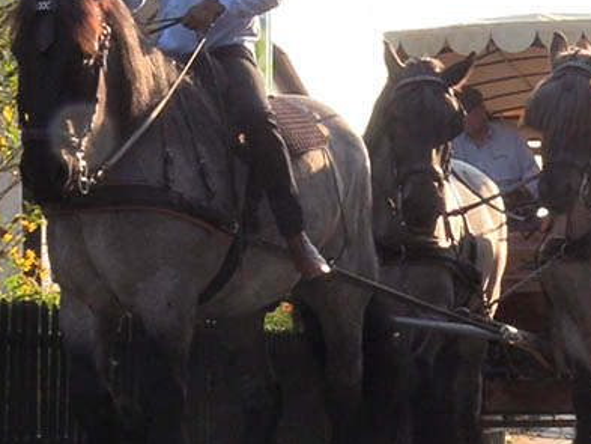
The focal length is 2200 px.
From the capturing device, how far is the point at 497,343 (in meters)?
13.9

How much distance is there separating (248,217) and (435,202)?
2385 mm

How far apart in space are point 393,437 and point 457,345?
4.95 ft

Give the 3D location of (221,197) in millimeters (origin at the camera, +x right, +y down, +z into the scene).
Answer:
(-319, -104, 9519)

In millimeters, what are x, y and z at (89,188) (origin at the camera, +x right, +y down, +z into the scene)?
(-842, -135, 9007)

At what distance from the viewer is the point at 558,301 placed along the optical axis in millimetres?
11992

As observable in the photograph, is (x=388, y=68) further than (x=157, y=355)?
Yes

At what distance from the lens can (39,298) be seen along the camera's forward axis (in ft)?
51.0

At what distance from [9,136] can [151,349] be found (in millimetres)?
7711

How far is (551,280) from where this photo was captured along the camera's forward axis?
1203cm

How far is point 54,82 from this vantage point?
28.6ft

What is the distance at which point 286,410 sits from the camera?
17277mm

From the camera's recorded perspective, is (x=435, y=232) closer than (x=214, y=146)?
No

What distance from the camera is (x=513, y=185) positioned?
47.5 feet

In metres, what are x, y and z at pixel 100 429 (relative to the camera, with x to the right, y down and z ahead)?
(-0.83, 0.88, 9.35)

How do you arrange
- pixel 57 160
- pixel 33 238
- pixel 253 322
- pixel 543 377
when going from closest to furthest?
pixel 57 160 < pixel 253 322 < pixel 543 377 < pixel 33 238

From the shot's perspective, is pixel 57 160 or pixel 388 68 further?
pixel 388 68

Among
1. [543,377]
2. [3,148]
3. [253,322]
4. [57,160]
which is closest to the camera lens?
[57,160]

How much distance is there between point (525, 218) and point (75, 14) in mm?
5475

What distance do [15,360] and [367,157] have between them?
312 cm

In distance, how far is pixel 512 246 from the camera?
48.6ft

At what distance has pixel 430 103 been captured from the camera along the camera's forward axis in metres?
11.8

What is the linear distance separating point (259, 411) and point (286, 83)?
48.1m
